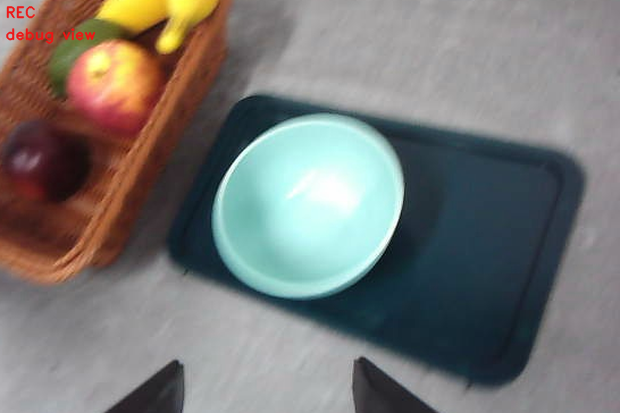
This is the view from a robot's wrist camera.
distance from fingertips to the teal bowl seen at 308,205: 0.260 m.
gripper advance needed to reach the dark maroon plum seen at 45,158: 0.304 m.
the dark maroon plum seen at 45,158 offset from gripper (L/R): 0.176 m left.
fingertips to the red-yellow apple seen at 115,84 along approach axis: 0.308 m.
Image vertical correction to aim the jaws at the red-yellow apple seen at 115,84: Up.
